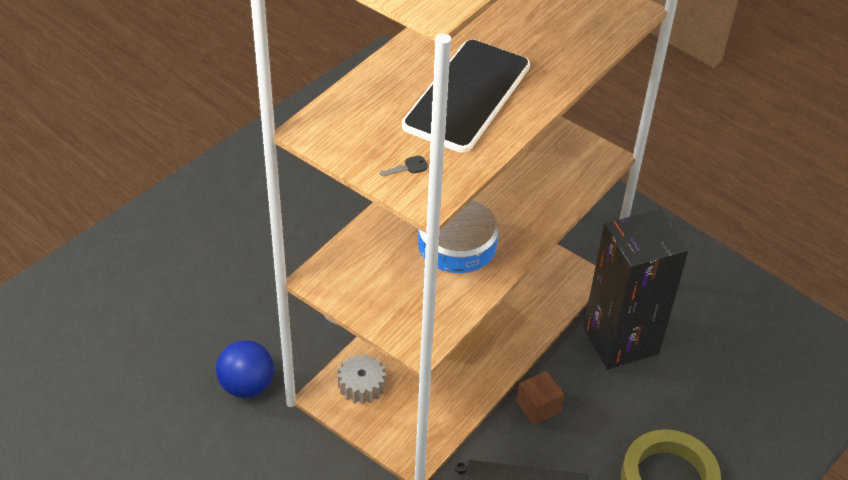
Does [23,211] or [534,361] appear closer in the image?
[534,361]

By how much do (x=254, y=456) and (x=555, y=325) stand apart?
40.2 centimetres

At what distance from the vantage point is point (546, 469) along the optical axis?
1395mm

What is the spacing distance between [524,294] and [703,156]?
5.377 feet

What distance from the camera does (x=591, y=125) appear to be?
10.406ft

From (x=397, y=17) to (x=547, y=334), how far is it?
689mm

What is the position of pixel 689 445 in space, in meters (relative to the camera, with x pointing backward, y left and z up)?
(-1.431, -0.300, -0.232)

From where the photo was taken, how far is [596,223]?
66.47 inches

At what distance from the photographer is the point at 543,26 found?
50.36 inches

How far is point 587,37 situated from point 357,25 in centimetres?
219.8

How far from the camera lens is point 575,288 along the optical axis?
160.3cm

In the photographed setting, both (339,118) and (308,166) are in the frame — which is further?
(308,166)

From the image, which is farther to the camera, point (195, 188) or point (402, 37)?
point (195, 188)

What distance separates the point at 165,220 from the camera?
1668mm

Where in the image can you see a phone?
[470, 94]

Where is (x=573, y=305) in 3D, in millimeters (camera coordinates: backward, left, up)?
(-1584, -187, -82)

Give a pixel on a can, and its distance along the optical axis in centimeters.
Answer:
(466, 240), 131.9 centimeters

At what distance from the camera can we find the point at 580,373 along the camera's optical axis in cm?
152.3

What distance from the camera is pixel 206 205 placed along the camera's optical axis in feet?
5.539
